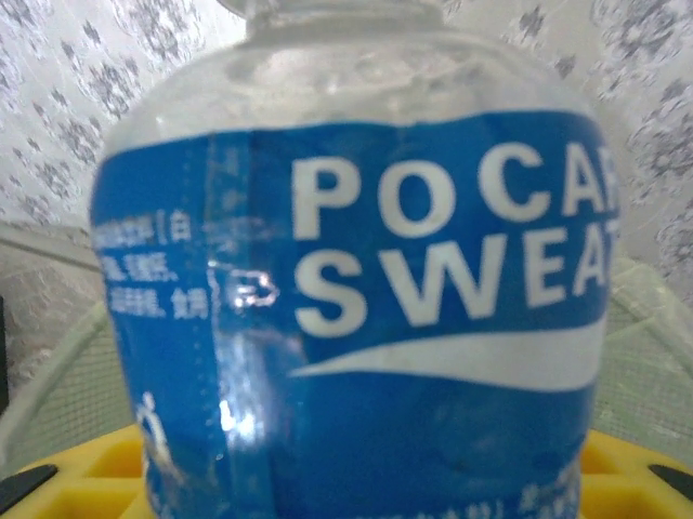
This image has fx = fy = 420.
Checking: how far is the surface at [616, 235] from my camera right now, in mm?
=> 294
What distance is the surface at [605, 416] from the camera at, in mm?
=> 194
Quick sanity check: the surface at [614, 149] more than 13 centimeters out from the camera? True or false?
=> true
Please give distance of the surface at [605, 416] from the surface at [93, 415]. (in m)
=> 0.218
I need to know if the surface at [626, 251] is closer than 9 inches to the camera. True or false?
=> false
